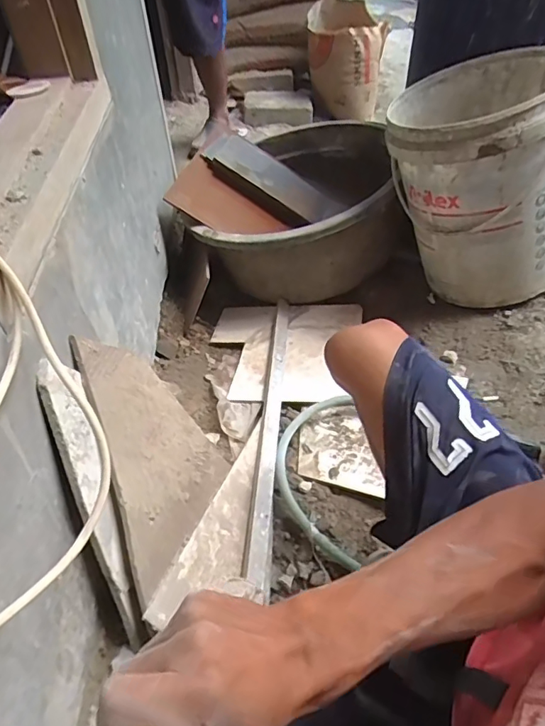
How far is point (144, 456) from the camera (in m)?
0.671
